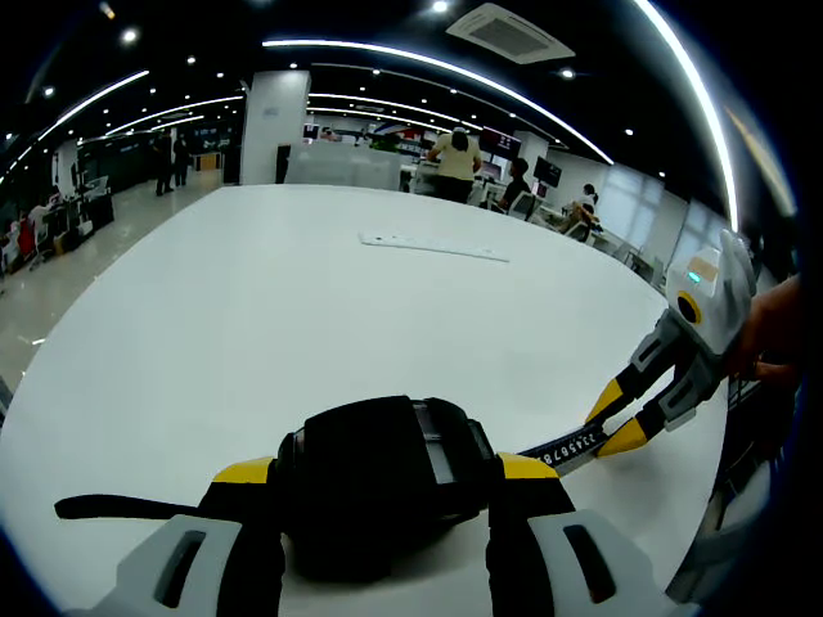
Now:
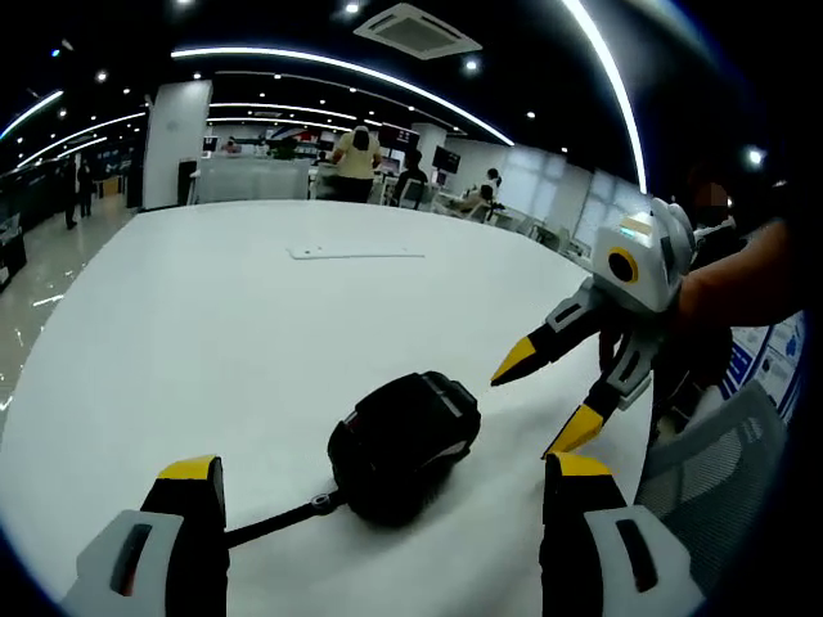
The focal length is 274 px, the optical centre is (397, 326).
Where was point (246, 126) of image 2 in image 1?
[348, 118]
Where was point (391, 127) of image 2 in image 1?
[492, 132]
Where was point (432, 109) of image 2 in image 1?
[532, 118]
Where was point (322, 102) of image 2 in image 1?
[423, 101]
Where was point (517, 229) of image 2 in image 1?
[613, 254]
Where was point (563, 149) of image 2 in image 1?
[661, 174]
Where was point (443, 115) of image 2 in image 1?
[542, 124]
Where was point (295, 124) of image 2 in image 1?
[397, 120]
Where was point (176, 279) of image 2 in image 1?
[238, 248]
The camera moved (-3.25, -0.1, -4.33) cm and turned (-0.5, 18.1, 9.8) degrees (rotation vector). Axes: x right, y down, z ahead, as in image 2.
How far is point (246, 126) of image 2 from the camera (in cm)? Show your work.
In image 1: (348, 118)
Lens distortion: too large to triangulate
Depth ≈ 443.5 cm
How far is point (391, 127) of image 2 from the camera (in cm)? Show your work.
In image 1: (492, 132)
Lens distortion: too large to triangulate
Depth ≈ 368.5 cm
